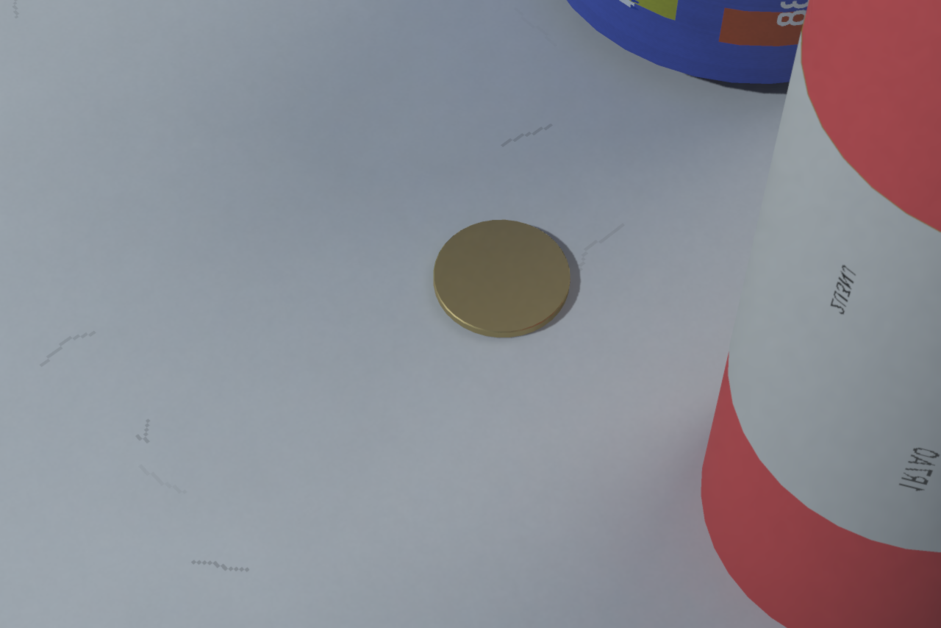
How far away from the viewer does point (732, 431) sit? About 12.2 inches.
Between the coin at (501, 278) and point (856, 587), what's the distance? Close to 3.7 inches.
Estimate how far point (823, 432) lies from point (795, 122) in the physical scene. I get 2.0 inches.
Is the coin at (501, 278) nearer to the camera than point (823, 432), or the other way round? The closer one is point (823, 432).
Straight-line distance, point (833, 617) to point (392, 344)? Just about 3.7 inches.
